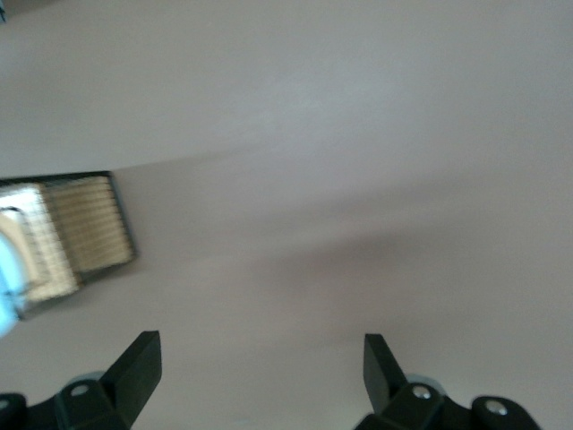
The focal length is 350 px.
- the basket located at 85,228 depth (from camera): 21 in
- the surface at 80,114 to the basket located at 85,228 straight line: 8 in
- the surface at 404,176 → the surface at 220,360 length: 18 in
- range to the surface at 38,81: 23 in
